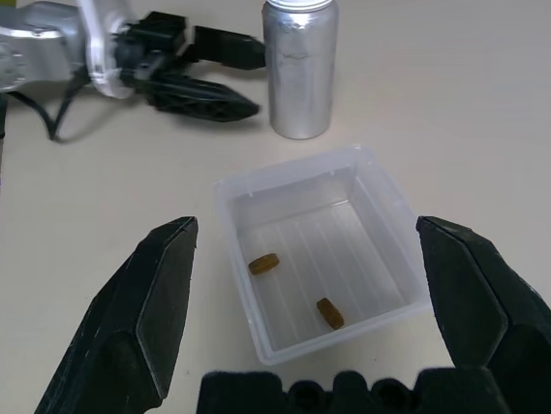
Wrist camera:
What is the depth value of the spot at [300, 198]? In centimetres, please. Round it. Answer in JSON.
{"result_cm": 25}
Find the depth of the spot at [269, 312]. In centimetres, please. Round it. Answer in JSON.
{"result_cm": 21}
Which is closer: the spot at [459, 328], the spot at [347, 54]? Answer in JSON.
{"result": "spot at [459, 328]"}
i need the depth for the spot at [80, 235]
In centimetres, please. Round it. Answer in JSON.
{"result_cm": 25}
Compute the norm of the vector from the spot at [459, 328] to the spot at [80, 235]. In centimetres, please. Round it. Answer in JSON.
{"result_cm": 24}
